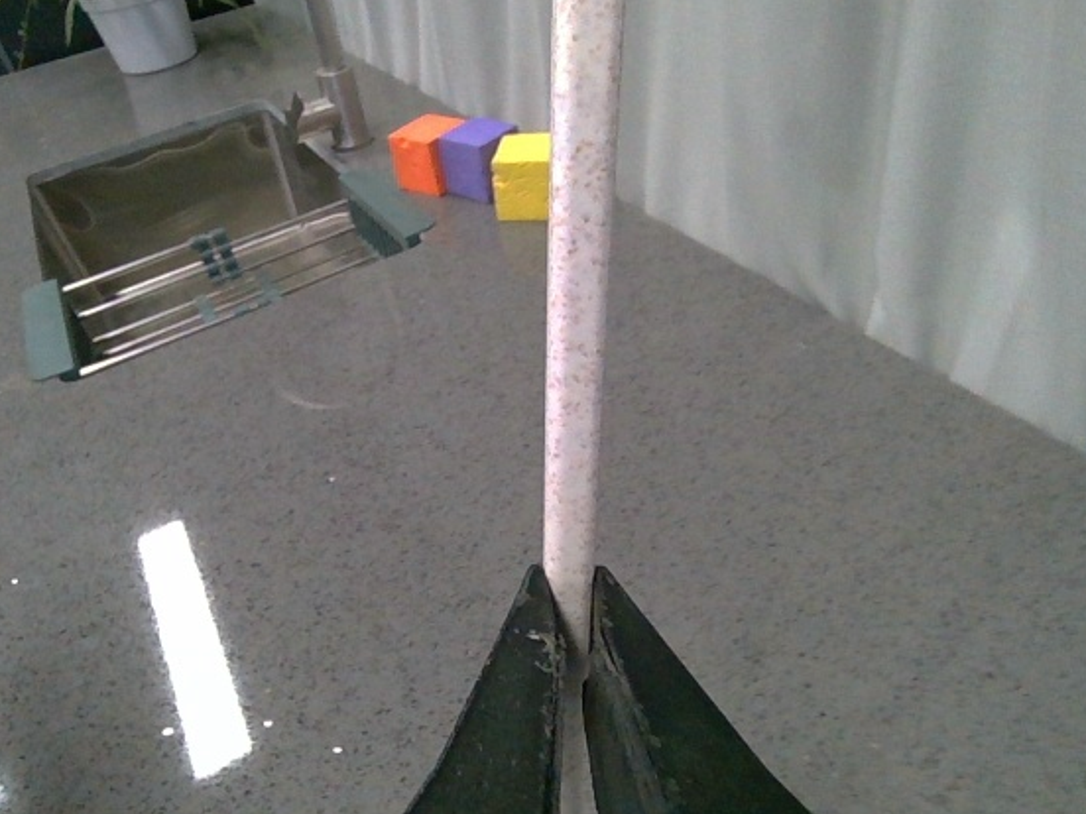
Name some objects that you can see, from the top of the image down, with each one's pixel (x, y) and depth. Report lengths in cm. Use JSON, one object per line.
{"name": "orange cube", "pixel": [414, 148], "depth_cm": 80.0}
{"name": "purple cube", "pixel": [467, 150], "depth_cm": 76.1}
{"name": "yellow cube", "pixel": [522, 162], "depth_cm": 70.9}
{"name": "metal sink", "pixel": [266, 258], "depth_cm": 84.7}

